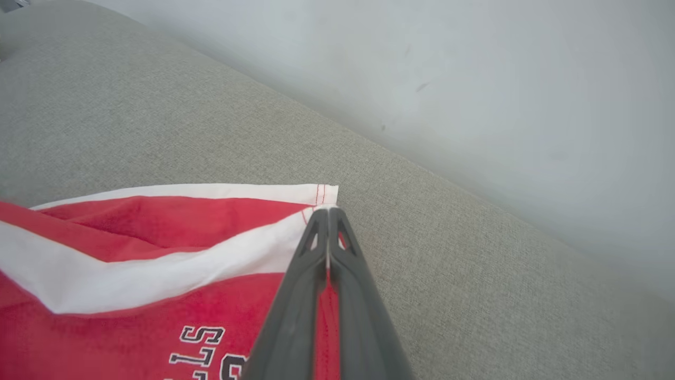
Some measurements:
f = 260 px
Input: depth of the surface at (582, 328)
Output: about 17.5 centimeters
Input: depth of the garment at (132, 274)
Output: about 14.7 centimeters
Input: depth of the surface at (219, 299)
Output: about 15.1 centimeters
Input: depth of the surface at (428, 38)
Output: about 27.2 centimeters
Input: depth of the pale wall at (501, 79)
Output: about 26.4 centimeters
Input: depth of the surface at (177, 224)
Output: about 17.3 centimeters
